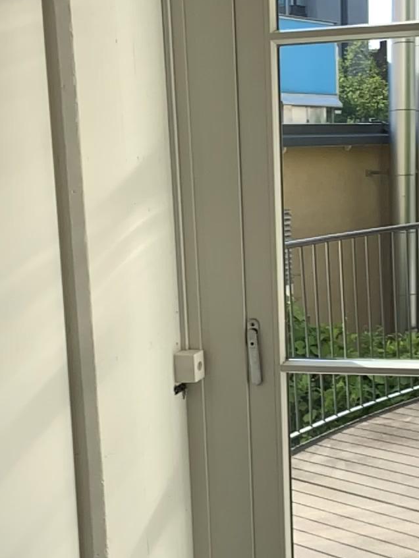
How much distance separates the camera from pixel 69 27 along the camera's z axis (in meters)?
2.07

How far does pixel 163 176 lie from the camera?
2.54m

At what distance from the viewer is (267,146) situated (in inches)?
101

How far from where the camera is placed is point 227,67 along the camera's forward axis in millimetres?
2524

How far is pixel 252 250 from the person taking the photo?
8.47 ft

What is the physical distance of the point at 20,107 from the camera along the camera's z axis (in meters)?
1.95

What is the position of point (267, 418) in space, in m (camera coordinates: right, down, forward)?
(0.14, 0.35, 2.62)

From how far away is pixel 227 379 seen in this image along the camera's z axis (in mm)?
2625

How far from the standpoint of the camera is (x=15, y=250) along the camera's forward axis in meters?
1.92

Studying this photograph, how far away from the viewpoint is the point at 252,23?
2511 millimetres

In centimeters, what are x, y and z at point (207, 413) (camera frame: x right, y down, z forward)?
(0, 34, 262)

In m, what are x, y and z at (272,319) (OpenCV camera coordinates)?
(0.16, 0.10, 2.61)
